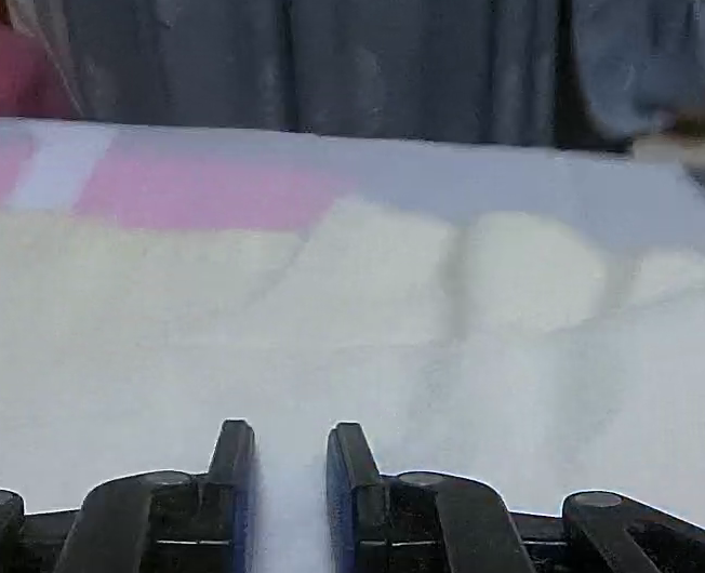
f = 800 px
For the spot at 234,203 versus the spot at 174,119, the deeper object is the spot at 174,119.
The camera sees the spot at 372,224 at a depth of 0.216 meters.
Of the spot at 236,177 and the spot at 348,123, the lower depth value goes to the spot at 236,177.
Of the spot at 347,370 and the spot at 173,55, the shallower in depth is the spot at 347,370.
